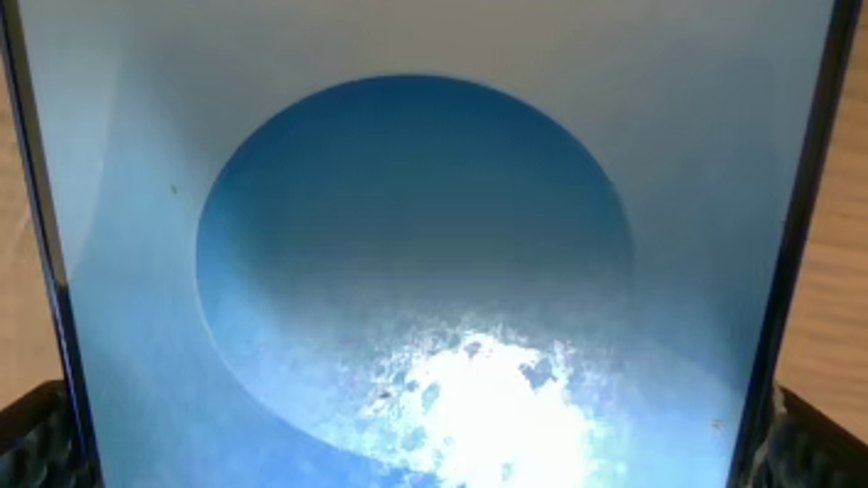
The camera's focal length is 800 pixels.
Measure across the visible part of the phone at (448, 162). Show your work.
Physical span ≈ 7.7 cm
Edges: (26, 158), (821, 167)
Span in pixels = √((821 - 26)² + (167 - 158)²) = 795 px
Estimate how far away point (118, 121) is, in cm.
7.6
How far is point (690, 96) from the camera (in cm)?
7.4
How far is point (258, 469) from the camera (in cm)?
9.0
